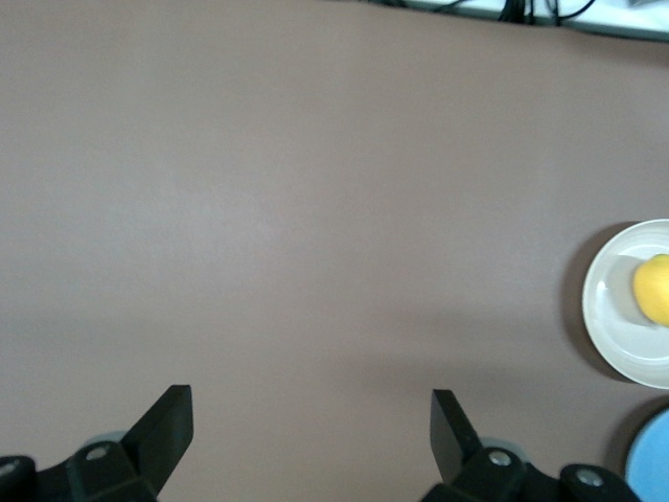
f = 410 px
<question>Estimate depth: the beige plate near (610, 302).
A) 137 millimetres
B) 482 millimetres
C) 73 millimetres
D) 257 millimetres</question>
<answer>B</answer>
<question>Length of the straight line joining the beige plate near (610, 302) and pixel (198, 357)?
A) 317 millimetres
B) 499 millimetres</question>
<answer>B</answer>
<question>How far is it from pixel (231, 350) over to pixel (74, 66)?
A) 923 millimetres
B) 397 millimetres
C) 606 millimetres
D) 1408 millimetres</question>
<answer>B</answer>
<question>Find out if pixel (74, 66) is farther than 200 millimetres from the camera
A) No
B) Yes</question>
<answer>B</answer>
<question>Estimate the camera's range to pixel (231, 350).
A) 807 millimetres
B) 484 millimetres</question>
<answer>B</answer>
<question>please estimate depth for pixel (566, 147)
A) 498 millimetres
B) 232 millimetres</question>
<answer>A</answer>
